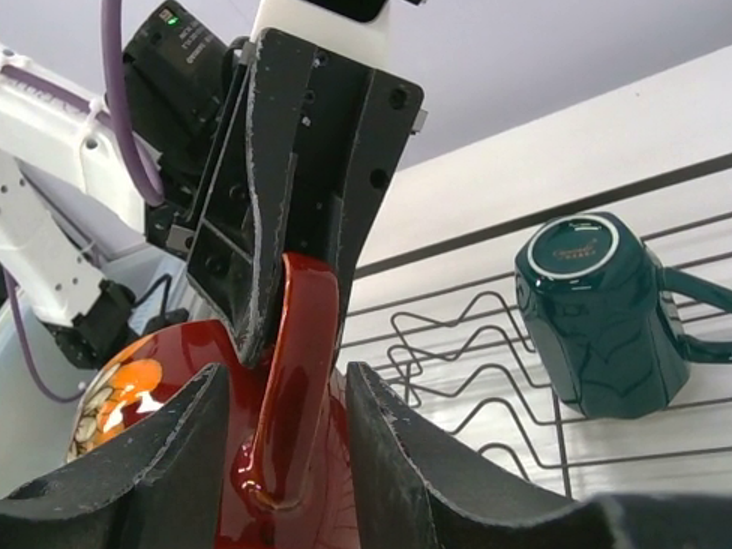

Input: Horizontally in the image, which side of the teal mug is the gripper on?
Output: Left
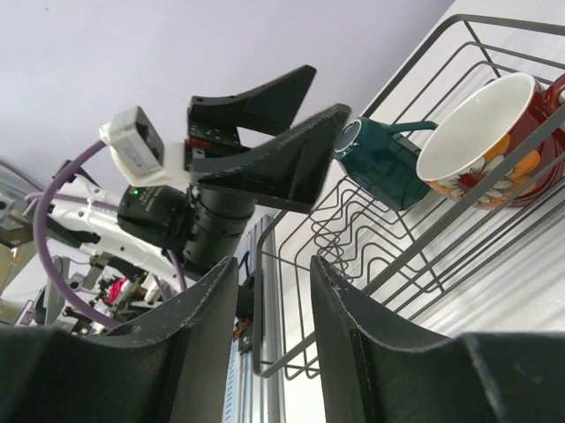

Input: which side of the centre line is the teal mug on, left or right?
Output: Right
